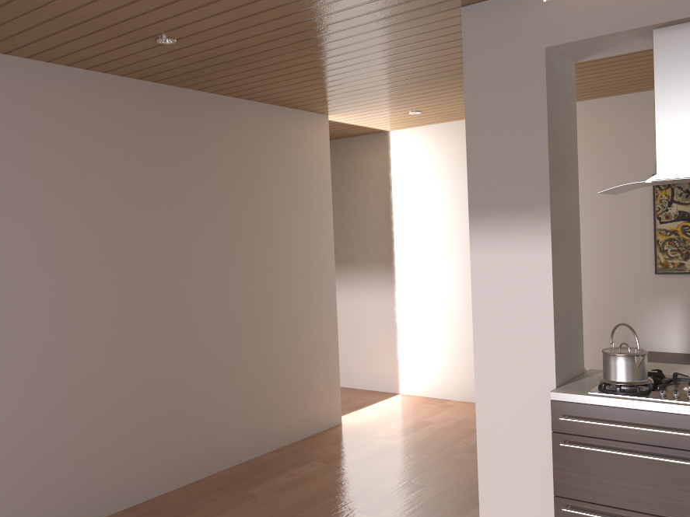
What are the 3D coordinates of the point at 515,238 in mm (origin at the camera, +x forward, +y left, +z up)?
(3214, -788, 93)

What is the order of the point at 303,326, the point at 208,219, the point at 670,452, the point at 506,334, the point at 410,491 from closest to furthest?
the point at 670,452 → the point at 506,334 → the point at 410,491 → the point at 208,219 → the point at 303,326

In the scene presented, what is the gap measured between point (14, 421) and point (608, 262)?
15.1 ft

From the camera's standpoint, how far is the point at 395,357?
281 inches

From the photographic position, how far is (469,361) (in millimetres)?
6638

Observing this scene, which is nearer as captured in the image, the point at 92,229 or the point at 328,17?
the point at 328,17

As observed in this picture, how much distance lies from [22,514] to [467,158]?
9.97 feet

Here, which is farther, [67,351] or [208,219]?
[208,219]

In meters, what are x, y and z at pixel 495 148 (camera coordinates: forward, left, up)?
(3.25, -0.70, 0.51)

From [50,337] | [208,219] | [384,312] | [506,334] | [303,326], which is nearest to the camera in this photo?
[506,334]

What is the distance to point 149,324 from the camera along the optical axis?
4432mm

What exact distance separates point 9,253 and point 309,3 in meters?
2.08

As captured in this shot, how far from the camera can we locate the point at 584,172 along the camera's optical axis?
592 cm

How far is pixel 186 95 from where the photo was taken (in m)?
4.72

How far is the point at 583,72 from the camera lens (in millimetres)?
4835

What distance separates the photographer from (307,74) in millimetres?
4485

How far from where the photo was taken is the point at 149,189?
4.45m

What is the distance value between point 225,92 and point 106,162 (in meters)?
1.10

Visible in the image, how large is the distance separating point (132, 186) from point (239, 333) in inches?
53.9

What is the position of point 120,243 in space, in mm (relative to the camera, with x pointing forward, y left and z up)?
(4263, 1399, 92)

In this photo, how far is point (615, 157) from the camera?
5.76 metres

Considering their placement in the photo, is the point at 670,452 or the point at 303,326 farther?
the point at 303,326

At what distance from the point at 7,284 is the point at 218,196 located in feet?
5.46
